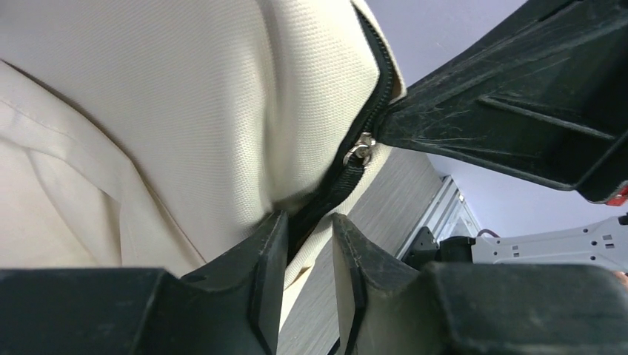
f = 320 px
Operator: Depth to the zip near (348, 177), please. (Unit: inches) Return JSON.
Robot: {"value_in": 5.2}
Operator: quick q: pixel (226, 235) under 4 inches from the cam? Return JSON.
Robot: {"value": false}
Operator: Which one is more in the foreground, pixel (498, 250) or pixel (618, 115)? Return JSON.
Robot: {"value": "pixel (618, 115)"}
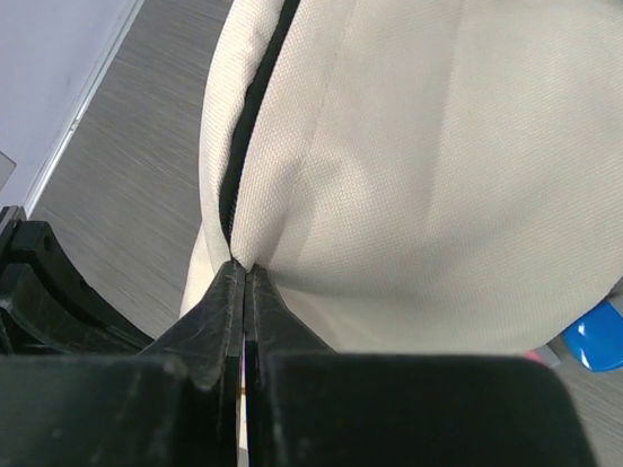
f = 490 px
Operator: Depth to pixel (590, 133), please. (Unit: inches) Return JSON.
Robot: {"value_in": 6.8}
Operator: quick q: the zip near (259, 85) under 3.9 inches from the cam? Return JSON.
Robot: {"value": false}
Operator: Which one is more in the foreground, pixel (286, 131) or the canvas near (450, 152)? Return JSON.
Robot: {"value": "pixel (286, 131)"}
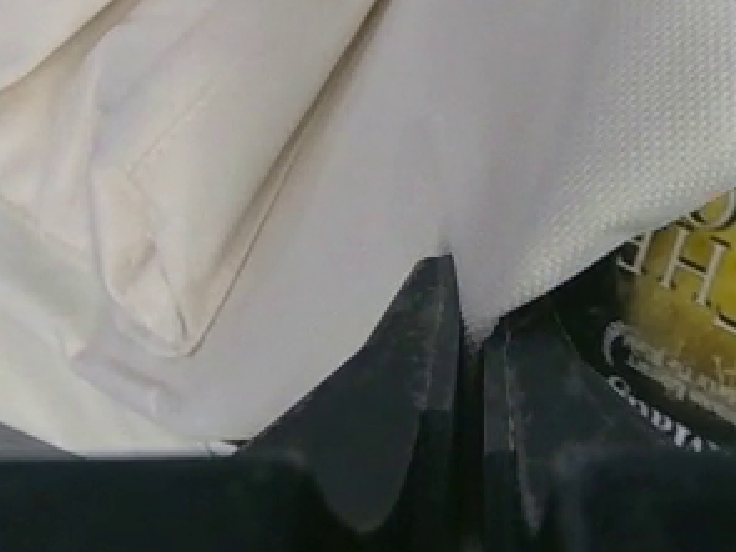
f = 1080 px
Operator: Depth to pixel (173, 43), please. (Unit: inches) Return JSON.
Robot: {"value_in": 13.3}
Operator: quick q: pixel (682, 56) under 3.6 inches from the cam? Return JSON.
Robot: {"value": false}
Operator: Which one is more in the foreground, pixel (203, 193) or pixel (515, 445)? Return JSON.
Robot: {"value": "pixel (515, 445)"}
